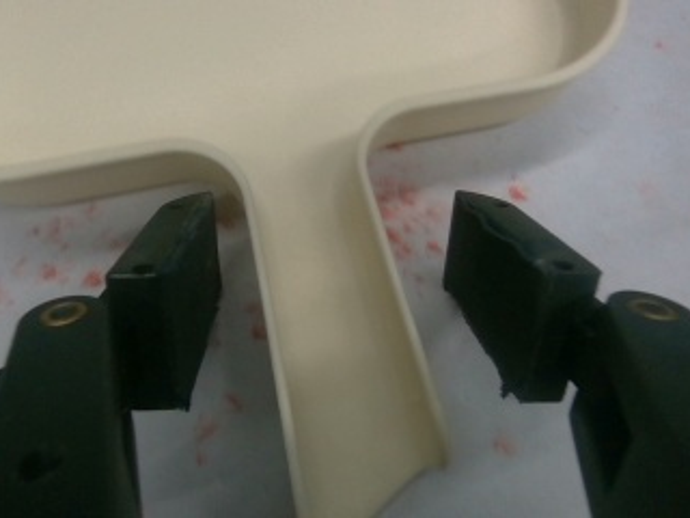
Input: How far does the camera sit from pixel (147, 329)?
Output: 2.7 inches
Input: distance from pixel (48, 443) to pixel (663, 57)?
Output: 6.7 inches
Input: What is the depth value of pixel (48, 443)?
Output: 1.9 inches
